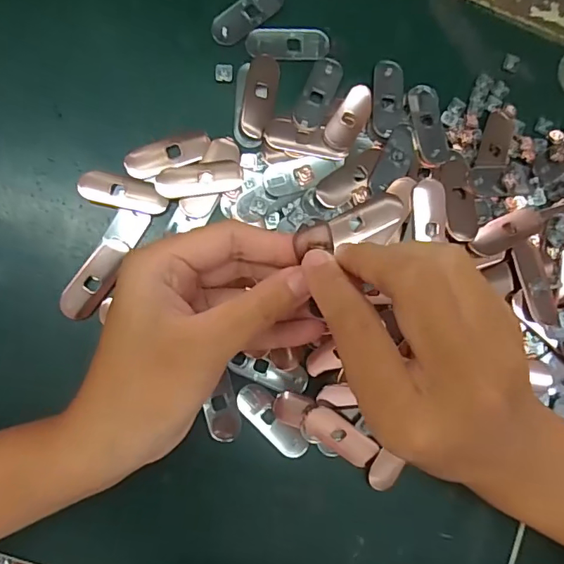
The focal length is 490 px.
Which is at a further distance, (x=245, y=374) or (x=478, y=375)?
(x=245, y=374)

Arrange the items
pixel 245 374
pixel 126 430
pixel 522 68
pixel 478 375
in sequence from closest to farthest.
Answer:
pixel 478 375 → pixel 126 430 → pixel 245 374 → pixel 522 68

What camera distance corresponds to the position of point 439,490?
11.49 inches

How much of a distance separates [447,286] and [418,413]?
44 millimetres

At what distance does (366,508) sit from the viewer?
0.29m

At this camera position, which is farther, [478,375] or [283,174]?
[283,174]

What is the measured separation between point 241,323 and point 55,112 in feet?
0.59

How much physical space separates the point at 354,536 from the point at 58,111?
29.9cm

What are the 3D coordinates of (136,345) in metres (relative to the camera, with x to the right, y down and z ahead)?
(-0.058, 0.025, 0.195)

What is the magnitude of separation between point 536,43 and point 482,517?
29.5 cm

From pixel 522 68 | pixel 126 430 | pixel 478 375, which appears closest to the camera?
pixel 478 375

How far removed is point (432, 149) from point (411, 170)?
1.9cm

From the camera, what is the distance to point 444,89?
0.30 m

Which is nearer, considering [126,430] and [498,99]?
[126,430]

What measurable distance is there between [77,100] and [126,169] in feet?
0.17

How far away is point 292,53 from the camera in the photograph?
294 mm

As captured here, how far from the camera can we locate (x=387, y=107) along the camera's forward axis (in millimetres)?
296

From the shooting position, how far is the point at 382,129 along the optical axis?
290 millimetres

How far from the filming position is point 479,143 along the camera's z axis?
0.984 feet

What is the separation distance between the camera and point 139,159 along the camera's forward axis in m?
0.28

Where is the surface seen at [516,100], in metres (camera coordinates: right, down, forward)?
(0.147, -0.114, 0.309)

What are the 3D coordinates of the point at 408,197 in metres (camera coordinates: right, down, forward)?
(0.072, -0.048, 0.281)

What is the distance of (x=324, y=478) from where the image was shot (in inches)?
11.14
